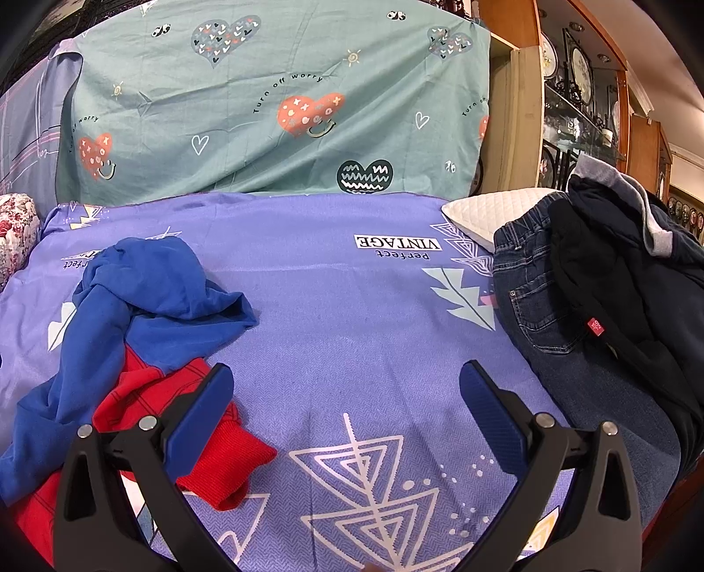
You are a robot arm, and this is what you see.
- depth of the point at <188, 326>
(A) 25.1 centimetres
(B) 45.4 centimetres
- A
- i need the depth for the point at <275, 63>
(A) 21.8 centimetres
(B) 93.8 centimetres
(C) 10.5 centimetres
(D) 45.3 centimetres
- D
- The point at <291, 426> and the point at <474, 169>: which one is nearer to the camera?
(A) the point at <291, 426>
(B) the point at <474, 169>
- A
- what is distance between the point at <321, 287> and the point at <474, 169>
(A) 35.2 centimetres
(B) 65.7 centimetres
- B
